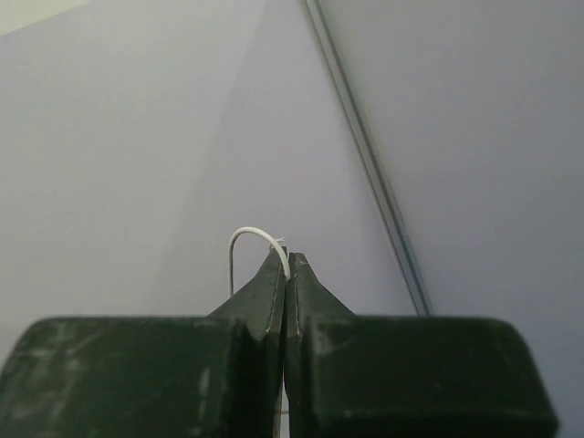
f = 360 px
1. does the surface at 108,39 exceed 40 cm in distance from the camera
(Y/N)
Y
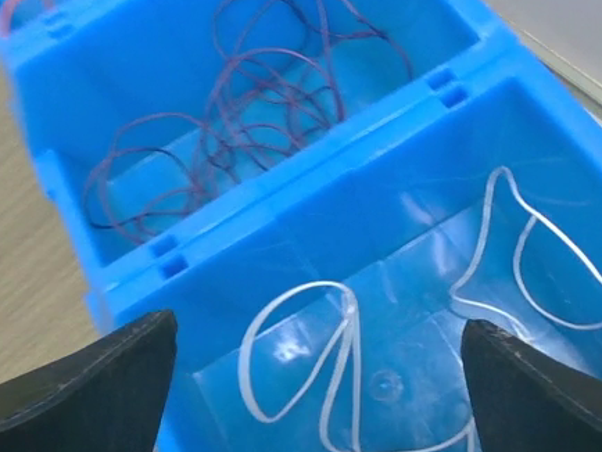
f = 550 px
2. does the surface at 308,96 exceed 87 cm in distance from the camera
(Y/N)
N
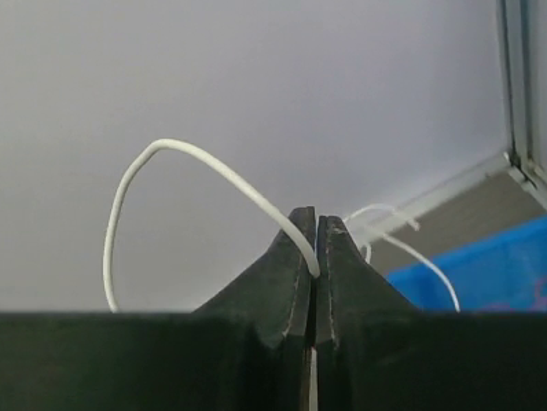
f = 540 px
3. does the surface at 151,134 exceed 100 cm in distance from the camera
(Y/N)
N
